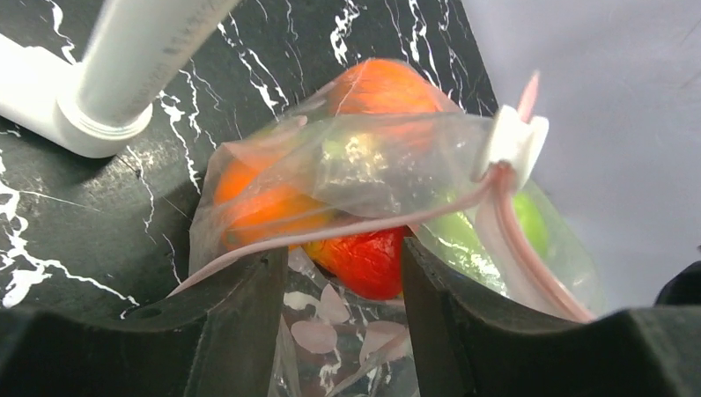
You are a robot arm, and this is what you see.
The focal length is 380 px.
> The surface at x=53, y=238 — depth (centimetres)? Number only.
17.2
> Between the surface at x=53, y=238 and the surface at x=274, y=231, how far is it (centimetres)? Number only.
10.1
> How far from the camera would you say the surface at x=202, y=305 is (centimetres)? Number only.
8.1
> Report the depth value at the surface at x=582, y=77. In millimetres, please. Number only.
477
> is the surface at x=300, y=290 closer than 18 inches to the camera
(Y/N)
Y.
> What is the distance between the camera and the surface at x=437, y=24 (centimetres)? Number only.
42.7
